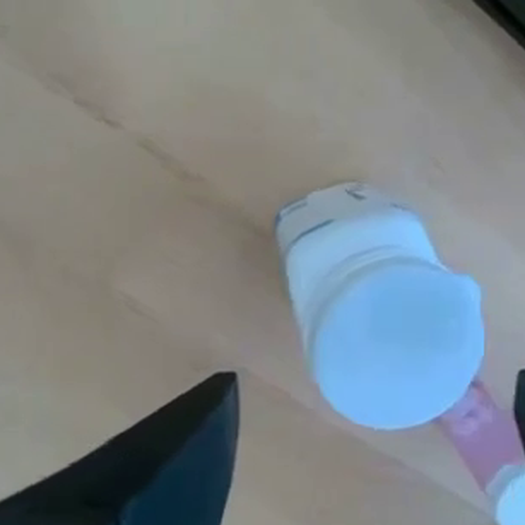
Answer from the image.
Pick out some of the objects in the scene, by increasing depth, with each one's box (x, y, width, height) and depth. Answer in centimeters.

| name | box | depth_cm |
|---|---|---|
| white pill bottle | [275, 183, 209, 246] | 12.0 |
| pink tube | [438, 380, 87, 113] | 20.2 |

